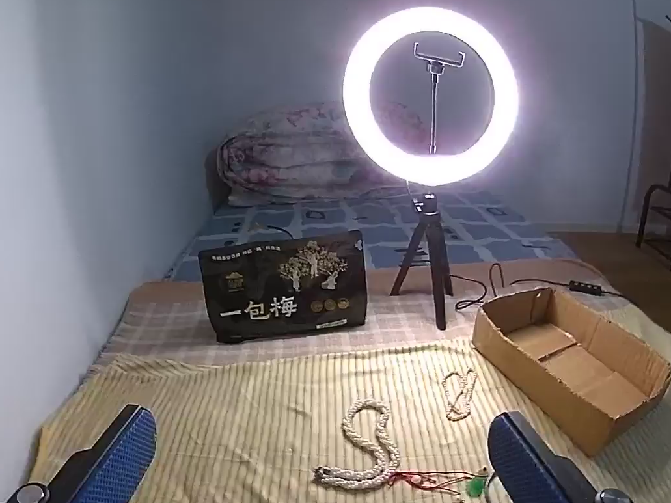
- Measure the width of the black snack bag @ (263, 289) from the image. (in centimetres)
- Something like 14.0 centimetres.
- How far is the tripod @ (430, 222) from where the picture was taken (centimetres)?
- That's 58.8 centimetres.
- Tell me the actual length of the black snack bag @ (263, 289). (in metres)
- close to 0.235 metres
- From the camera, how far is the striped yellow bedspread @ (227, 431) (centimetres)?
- It's roughly 42.9 centimetres from the lens.
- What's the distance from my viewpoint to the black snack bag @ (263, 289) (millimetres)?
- Close to 574 millimetres.
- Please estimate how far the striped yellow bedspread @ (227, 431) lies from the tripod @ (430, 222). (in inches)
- roughly 16.3 inches
